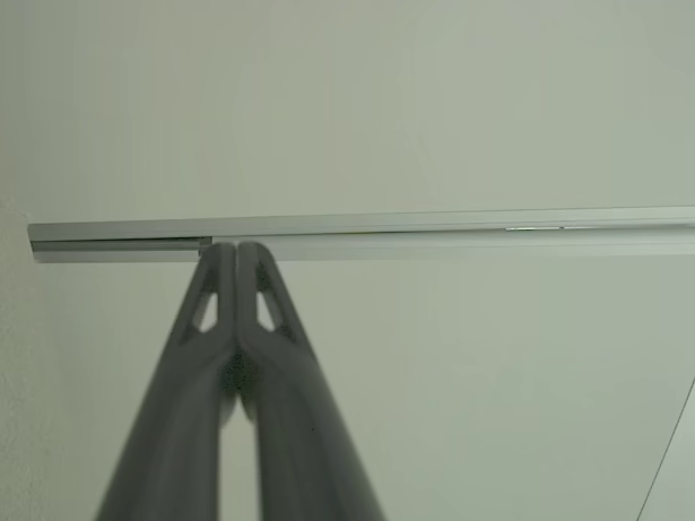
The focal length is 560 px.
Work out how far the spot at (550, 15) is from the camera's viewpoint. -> 67.2 centimeters
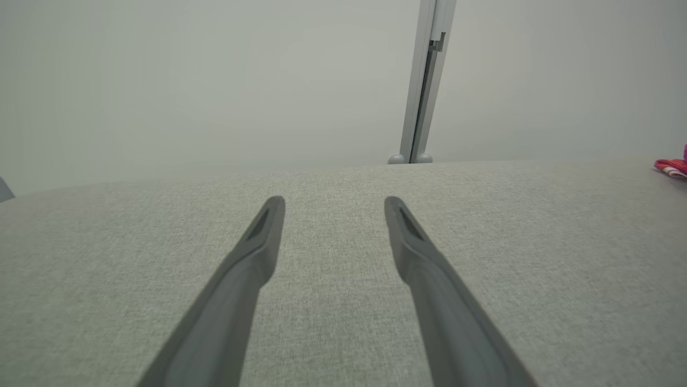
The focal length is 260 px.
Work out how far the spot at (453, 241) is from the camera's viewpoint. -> 20.4 centimeters
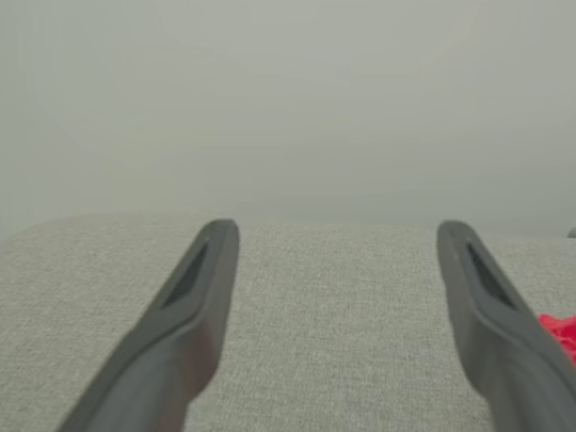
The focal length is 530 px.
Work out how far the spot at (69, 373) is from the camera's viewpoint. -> 30.4 centimeters
